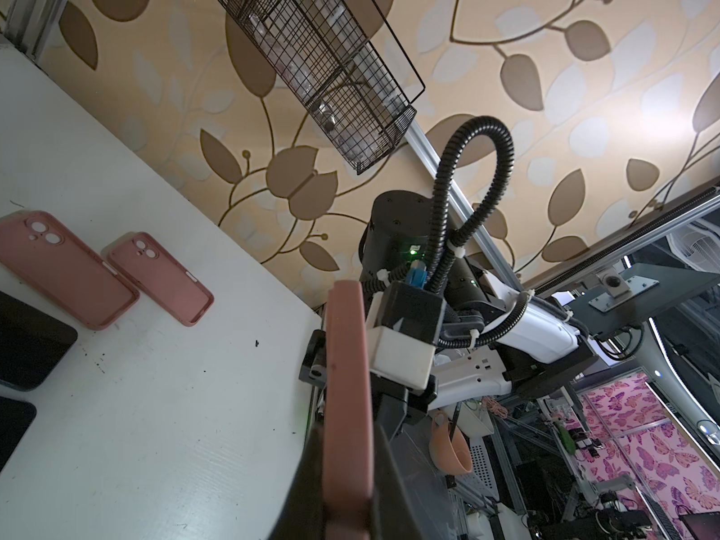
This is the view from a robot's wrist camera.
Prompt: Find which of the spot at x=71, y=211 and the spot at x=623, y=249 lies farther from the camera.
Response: The spot at x=623, y=249

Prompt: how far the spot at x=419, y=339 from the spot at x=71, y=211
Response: About 500 millimetres

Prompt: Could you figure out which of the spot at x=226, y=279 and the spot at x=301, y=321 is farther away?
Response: The spot at x=301, y=321

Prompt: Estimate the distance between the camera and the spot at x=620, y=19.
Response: About 494 millimetres

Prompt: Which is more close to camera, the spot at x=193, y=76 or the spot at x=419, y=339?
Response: The spot at x=419, y=339

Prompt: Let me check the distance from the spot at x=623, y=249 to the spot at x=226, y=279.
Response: About 839 millimetres

